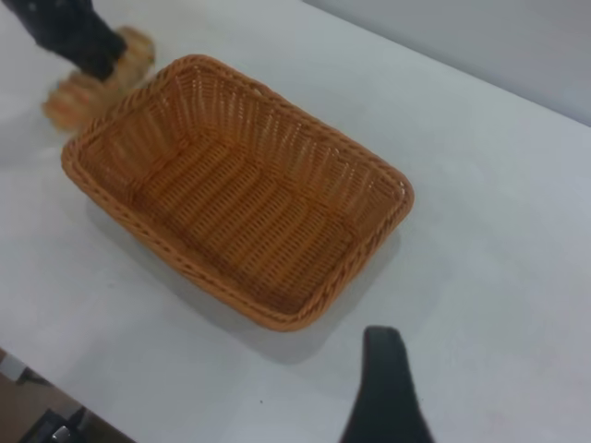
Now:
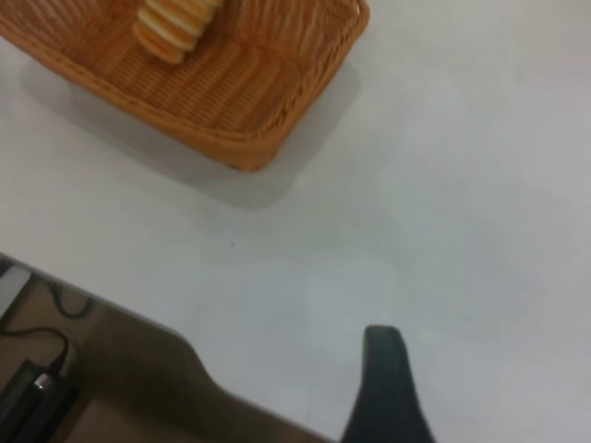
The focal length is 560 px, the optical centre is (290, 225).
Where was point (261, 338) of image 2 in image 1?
out of view
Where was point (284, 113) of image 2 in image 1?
[325, 295]
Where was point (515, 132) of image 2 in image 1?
[544, 311]
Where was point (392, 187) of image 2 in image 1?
[420, 356]
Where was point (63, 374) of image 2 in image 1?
[80, 429]
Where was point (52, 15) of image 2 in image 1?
[124, 156]
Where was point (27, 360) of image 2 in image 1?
[48, 410]
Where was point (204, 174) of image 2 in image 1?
[243, 321]
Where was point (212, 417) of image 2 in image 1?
out of view
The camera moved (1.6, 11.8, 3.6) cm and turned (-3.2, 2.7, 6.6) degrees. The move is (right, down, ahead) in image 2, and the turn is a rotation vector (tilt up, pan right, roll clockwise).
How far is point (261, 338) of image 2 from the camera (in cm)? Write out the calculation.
Match in image 1: out of view, so can't triangulate
Depth by eye ≈ 44.9 cm
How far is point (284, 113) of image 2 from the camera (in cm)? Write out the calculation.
Match in image 1: (325, 295)
Lens distortion: small
Without the rotation = (325, 295) rotated by (3.2, -2.7, -6.6) degrees = (304, 260)
Parallax in y = 260 − 113 = 147 px
Pixels from centre = 260 − 225 = 35 px
Depth = (focal length × move down − pixels from centre × move ahead) / parallax = (560 × 11.8 − 35 × 3.6) / 147 = (6608 − 126) / 147 = 6482 / 147 = 44.1 cm
